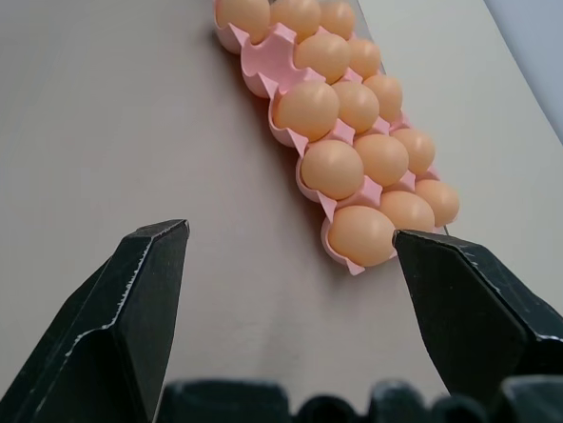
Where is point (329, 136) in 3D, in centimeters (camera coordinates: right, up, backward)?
(3.4, 5.2, -26.5)

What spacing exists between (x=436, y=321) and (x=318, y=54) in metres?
0.246

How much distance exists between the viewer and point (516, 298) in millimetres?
64

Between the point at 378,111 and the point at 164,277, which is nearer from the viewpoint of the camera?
the point at 164,277

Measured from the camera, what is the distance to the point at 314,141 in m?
0.264

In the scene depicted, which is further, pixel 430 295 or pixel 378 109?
pixel 378 109

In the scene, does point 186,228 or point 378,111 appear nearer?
point 186,228

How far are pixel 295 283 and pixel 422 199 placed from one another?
11.8 cm

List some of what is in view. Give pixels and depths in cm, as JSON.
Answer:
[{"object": "carton", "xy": [254, 53], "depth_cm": 28.3}]

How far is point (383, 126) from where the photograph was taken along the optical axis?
299 millimetres

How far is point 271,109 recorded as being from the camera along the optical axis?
0.260 meters

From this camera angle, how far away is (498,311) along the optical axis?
6.4 cm

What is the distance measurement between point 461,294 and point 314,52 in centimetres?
25.1

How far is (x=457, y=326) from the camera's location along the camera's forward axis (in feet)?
0.244

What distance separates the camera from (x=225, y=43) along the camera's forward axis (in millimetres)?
283

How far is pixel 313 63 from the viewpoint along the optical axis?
28.3 cm

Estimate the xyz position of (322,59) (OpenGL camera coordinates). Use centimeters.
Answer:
(3.1, 11.5, -28.4)

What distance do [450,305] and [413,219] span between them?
193mm
